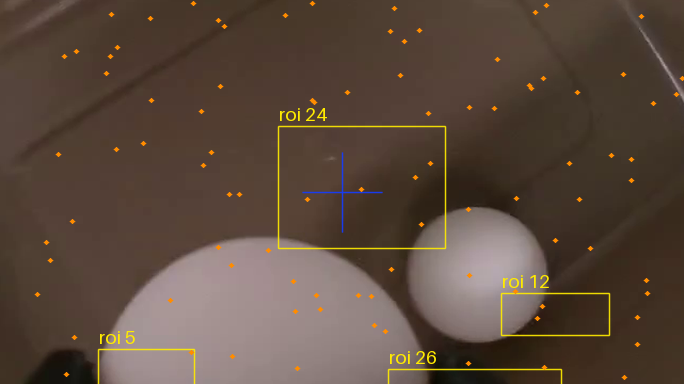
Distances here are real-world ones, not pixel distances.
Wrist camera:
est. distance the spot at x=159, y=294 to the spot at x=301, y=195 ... 195 millimetres
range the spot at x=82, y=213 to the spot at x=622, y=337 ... 161 millimetres
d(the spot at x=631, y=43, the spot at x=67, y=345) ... 218 millimetres
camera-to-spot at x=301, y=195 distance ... 301 millimetres
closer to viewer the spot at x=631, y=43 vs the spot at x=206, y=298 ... The spot at x=206, y=298
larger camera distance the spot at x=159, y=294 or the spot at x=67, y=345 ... The spot at x=67, y=345
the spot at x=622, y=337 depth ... 289 millimetres
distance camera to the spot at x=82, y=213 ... 278 millimetres
